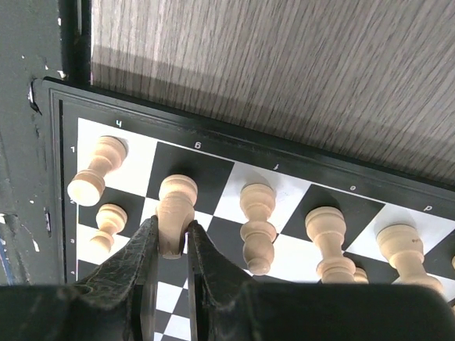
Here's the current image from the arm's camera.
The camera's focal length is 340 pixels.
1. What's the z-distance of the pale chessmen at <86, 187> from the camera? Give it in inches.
The pale chessmen at <86, 187> sits 5.2 inches from the camera.
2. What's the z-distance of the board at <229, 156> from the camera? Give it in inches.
The board at <229, 156> sits 5.8 inches from the camera.
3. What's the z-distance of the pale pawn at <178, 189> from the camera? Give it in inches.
The pale pawn at <178, 189> sits 6.0 inches from the camera.
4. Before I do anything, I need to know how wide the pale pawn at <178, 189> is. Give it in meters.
The estimated width of the pale pawn at <178, 189> is 0.015 meters.
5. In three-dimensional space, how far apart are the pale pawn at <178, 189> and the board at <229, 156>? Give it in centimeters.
The board at <229, 156> lies at a distance from the pale pawn at <178, 189> of about 2.7 centimeters.
